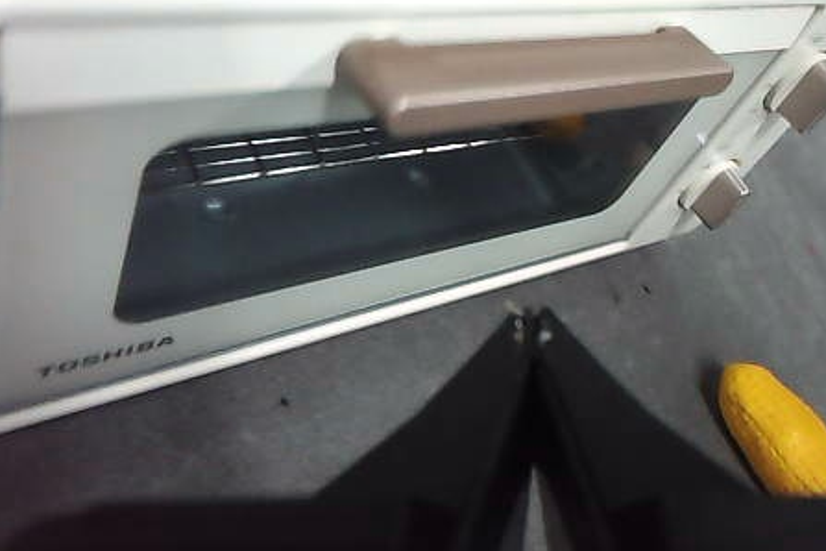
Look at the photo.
What lateral and vertical jog brings the TCP onto the line toward the corn? [meters] Go 0.126 m to the right and 0.190 m down.
Give the distance from the end effector fingertips to the oven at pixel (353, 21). [meters] roughly 0.109 m
Report the distance the corn lies ahead of the fingertips along the gripper's heading. [meters] 0.219 m in the pointing direction.
